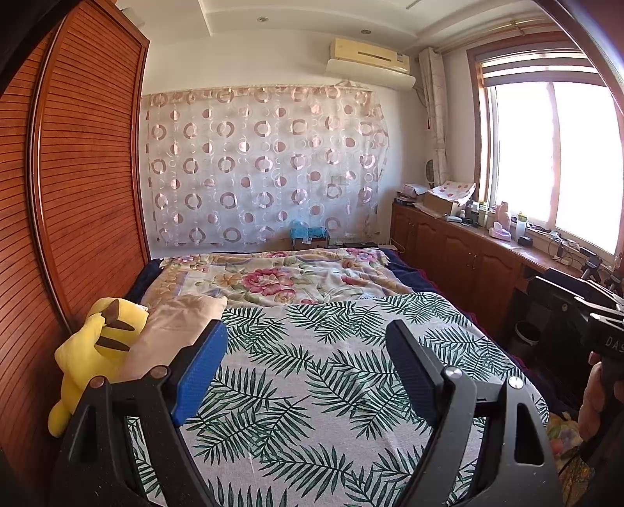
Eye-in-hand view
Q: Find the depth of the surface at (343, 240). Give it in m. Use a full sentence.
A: The depth of the surface at (343, 240) is 2.24 m.
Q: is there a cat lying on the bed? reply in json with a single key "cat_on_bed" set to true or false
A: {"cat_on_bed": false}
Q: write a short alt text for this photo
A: a gripper reaches toward a bed in a sunny bedroom with a cluttered wooden counter along one side.
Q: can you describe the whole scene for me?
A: it's a bedroom with a bed covered in a green leaf-print sheet and a flowery blanket, with a yellow plush toy and a pale pillow on the left. slatted reddish-brown wooden doors stand on the left, and a wooden counter with bottles and boxes runs under a bright window on the right. a sheer curtain with a circle pattern hangs on the back wall, with an air conditioner up near the ceiling.
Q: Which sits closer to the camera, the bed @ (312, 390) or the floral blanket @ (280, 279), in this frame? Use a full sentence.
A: Between the bed @ (312, 390) and the floral blanket @ (280, 279), the one closer to the camera is the bed.
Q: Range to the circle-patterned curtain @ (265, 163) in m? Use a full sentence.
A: The distance from the camera to the circle-patterned curtain @ (265, 163) is 1.90 m.
